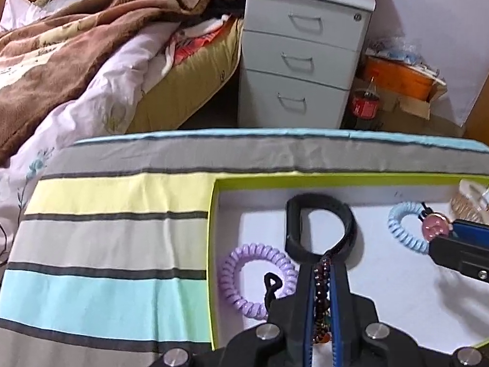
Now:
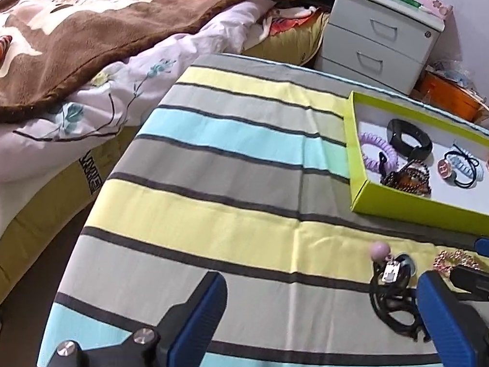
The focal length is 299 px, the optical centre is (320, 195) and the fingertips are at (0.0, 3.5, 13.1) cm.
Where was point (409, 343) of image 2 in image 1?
out of view
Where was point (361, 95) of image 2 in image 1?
[234, 178]
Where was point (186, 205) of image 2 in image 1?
out of view
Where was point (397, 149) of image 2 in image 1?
[296, 259]
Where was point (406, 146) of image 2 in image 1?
[308, 255]
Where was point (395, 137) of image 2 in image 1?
[290, 242]
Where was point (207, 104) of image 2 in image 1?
[49, 251]
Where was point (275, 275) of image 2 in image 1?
out of view
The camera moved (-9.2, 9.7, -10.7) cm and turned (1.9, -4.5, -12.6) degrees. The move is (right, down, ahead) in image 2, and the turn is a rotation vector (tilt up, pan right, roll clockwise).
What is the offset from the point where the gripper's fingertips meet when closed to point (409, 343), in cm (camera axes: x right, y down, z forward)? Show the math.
Match in image 1: out of view, so can't triangulate
Depth by eye ≈ 17.6 cm
Right of the camera ≈ 5.9 cm
Down from the camera ≈ 9.9 cm
From the fingertips = (right, down, depth) - fingertips = (5.9, 9.9, 17.6) - (0.0, 3.5, 13.1) = (5.9, 6.4, 4.5) cm
Would closing now pinch that exact spot? no
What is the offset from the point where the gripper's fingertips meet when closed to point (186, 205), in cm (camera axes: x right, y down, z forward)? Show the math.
Match in image 1: out of view, so can't triangulate
Depth by eye ≈ 19.7 cm
Right of the camera ≈ -9.5 cm
Down from the camera ≈ 0.7 cm
From the fingertips = (right, down, depth) - fingertips = (-9.5, 0.7, 19.7) - (0.0, 3.5, 13.1) = (-9.5, -2.8, 6.6) cm
Would closing now pinch that exact spot? no
